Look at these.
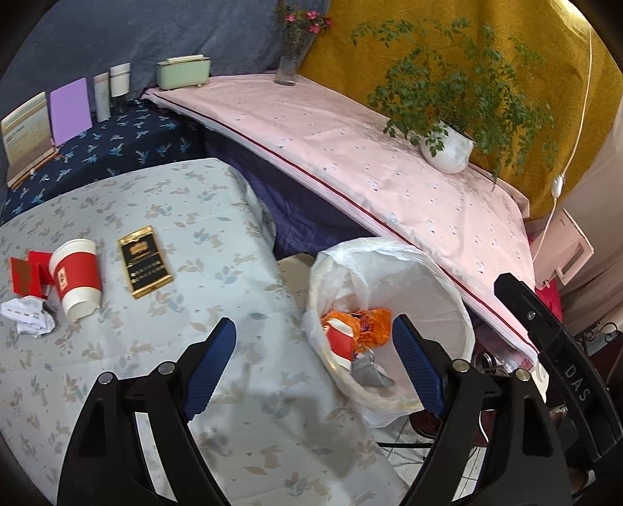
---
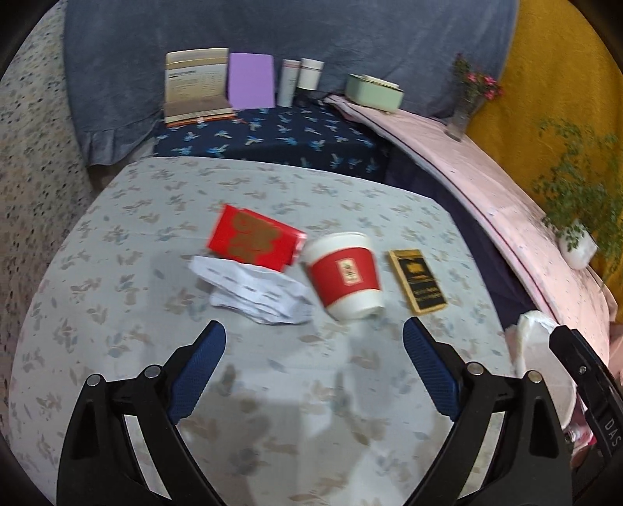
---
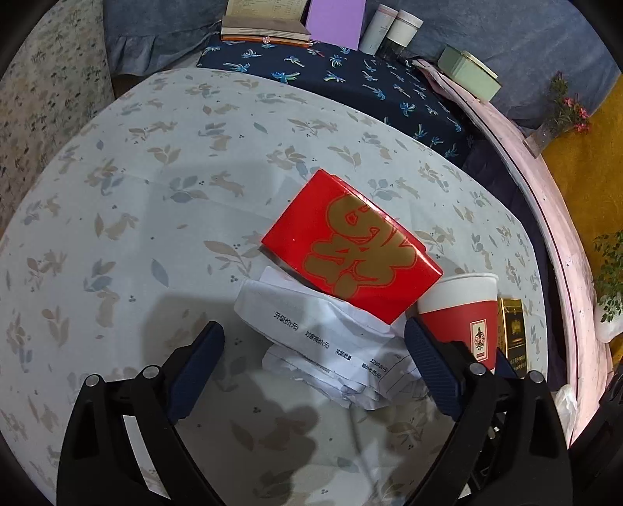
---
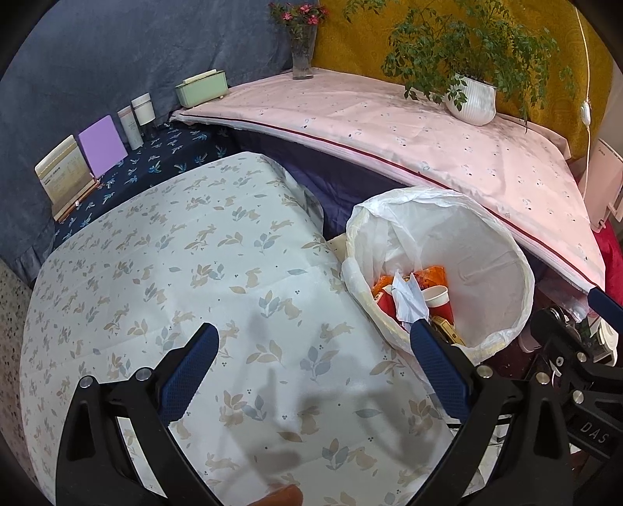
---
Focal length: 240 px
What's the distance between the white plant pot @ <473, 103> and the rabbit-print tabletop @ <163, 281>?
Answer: 773mm
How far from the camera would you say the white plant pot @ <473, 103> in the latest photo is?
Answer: 436mm
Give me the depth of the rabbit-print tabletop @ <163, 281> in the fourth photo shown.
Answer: 260mm
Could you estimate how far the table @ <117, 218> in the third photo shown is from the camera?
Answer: 123mm
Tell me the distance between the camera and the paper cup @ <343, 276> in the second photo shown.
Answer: 231mm
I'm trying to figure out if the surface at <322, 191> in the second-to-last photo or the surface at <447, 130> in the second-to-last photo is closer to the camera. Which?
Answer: The surface at <322, 191> in the second-to-last photo
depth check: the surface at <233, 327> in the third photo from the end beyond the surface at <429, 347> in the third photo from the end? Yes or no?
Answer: Yes
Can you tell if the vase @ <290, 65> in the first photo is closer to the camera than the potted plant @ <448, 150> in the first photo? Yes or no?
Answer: No
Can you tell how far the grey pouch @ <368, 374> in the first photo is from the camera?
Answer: 387mm
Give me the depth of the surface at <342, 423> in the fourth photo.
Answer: 157mm
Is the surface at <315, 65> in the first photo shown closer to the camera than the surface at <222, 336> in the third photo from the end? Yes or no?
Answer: No
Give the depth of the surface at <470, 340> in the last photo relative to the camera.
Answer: 312mm
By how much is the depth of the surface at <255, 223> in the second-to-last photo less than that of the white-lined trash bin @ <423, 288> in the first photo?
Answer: 222mm
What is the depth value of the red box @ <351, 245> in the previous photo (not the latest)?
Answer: 125mm
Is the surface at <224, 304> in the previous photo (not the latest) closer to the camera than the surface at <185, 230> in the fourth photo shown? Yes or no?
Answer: Yes
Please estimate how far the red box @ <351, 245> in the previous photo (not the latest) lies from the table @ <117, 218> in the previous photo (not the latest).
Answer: 156mm
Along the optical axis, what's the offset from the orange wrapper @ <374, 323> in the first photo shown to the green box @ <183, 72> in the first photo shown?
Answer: 108mm
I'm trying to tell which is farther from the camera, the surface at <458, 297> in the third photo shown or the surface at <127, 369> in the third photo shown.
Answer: The surface at <458, 297> in the third photo shown
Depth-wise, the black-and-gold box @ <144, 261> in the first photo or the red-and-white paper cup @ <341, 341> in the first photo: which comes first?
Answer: The black-and-gold box
